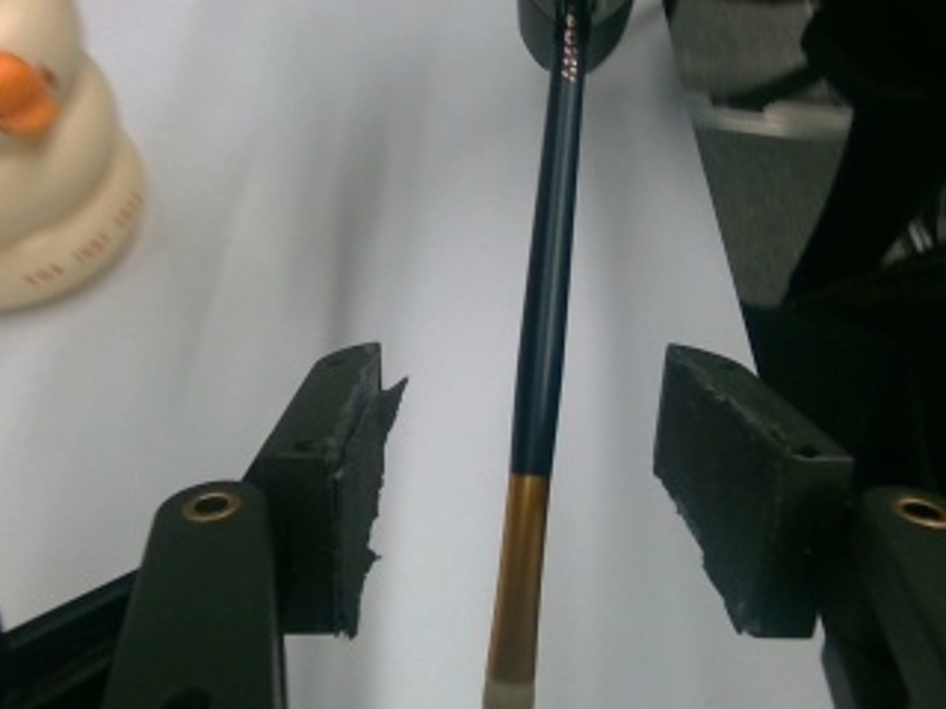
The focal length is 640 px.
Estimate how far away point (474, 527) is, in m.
0.221
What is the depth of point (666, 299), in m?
0.281
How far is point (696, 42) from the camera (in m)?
1.455
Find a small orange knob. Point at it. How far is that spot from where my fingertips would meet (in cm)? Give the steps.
Where the fingertips would meet: pixel (521, 397), depth ≈ 11.4 cm
Small orange knob: pixel (22, 104), depth ≈ 18.1 cm
Ahead = object depth − fingertip depth = 18.1 − 11.4 = 6.7 cm
Right of the fingertips ≈ -13.6 cm
Down from the fingertips ≈ -7.9 cm
Total distance = √(ahead² + right² + down²) = √(6.7² + (-13.6)² + (-7.9)²) = 17.1 cm
